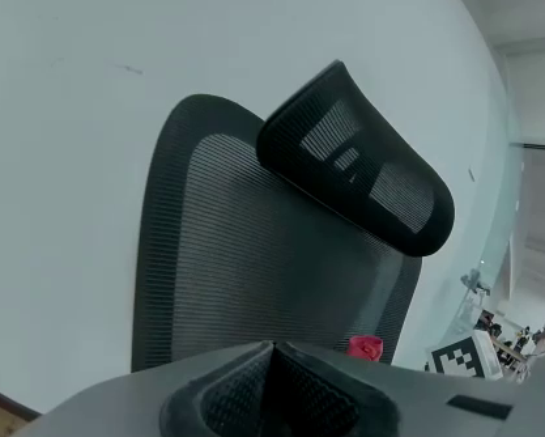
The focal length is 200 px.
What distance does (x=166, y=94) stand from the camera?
0.854 feet

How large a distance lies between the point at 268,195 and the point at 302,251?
0.281 ft

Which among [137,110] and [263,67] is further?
[263,67]

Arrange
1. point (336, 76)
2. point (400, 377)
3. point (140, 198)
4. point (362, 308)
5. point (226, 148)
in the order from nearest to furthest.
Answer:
point (400, 377) < point (336, 76) < point (226, 148) < point (140, 198) < point (362, 308)

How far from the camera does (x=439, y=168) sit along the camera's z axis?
51.9 centimetres

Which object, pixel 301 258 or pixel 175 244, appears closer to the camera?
pixel 175 244

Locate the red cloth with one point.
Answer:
[365, 347]

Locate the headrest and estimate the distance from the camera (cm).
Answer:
(362, 166), 24.9 cm

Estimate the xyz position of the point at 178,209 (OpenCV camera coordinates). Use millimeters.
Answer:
(-95, -10, 190)

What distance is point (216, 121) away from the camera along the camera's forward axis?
0.712 ft

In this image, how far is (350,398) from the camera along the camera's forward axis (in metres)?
0.05

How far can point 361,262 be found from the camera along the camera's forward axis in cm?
30.3

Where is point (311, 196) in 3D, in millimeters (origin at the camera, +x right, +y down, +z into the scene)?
(50, -28, 252)

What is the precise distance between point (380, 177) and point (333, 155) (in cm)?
10.0

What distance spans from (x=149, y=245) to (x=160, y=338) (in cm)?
9.1

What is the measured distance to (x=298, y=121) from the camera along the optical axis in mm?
173

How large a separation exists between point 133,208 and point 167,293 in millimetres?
162

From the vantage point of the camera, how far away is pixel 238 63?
29.2 centimetres

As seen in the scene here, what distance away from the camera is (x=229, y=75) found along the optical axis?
28.9cm
